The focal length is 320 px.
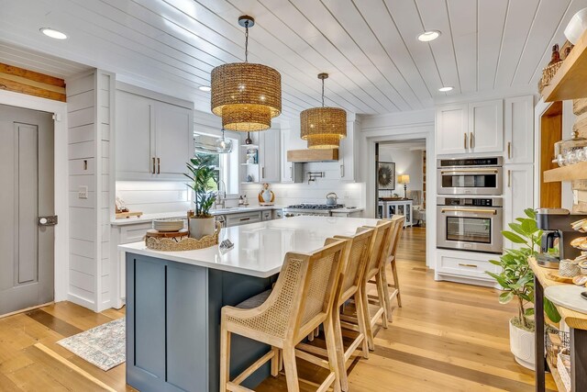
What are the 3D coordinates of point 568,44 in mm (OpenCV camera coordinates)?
(1554, -856, 1791)

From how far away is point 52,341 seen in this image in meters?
2.60

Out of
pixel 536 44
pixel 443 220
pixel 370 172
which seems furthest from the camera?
pixel 370 172

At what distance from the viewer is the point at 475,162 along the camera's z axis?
402 centimetres

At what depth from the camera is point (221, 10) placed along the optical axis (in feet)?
6.82

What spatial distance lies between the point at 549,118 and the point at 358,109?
2.44 metres

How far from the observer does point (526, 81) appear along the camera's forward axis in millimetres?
3549

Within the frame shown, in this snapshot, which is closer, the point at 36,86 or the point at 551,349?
the point at 551,349

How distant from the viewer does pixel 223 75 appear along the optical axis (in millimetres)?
2014

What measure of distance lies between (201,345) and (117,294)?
2.12 meters

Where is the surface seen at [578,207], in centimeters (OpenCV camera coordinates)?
(187, 8, 207)

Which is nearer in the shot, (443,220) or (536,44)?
(536,44)

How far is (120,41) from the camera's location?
2551mm

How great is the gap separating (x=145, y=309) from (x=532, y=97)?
4.53 metres

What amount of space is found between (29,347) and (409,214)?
907cm

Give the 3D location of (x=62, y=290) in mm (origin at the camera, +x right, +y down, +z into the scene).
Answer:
(-2574, 1054, 3533)

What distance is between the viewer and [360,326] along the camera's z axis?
2.30 meters

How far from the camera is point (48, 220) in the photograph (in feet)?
11.2

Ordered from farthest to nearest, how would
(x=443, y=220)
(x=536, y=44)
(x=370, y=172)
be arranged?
1. (x=370, y=172)
2. (x=443, y=220)
3. (x=536, y=44)

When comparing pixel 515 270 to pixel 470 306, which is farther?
pixel 470 306

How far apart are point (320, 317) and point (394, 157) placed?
30.6ft

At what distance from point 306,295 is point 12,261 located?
11.0 feet

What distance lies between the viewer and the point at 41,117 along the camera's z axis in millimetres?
3352
